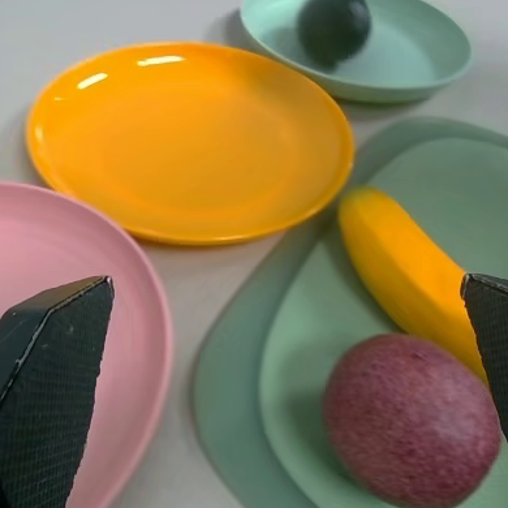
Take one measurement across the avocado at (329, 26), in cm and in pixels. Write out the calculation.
Real span: about 5.7 cm
Opposite edges: (301, 44), (367, 4)
Apparent span = sqrt((367 - 301)^2 + (44 - 4)^2) = 77 px
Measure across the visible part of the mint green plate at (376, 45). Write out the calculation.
Real span: about 18.4 cm
Opposite edges: (237, 11), (466, 68)
Apparent span = sqrt((466 - 237)^2 + (68 - 11)^2) = 236 px
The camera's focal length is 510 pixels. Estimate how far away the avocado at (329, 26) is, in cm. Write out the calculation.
Distance from the camera = focal length * real span / apparent span = 510 * 5.7 / 77 = 37.8 cm
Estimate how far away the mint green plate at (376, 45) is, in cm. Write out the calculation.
Distance from the camera = focal length * real span / apparent span = 510 * 18.4 / 236 = 39.8 cm
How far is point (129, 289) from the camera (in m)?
0.230
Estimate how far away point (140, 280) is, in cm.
22.7
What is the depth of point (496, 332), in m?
0.086
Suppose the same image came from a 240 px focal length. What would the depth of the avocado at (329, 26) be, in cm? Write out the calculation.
Distance from the camera = focal length * real span / apparent span = 240 * 5.7 / 77 = 17.8 cm
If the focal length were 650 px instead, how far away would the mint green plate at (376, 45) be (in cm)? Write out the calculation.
Distance from the camera = focal length * real span / apparent span = 650 * 18.4 / 236 = 50.7 cm
